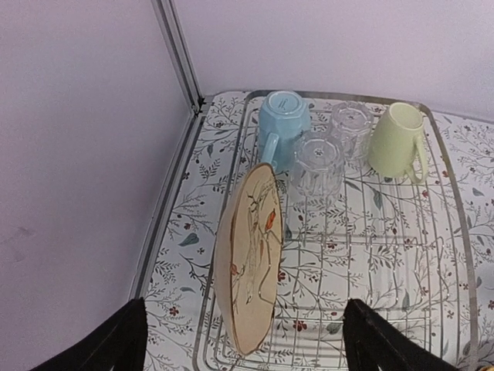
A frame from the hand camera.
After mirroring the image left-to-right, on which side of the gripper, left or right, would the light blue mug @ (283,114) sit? Left
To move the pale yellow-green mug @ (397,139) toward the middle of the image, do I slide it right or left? Left
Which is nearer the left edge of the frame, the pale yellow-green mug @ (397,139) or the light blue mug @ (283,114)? The light blue mug
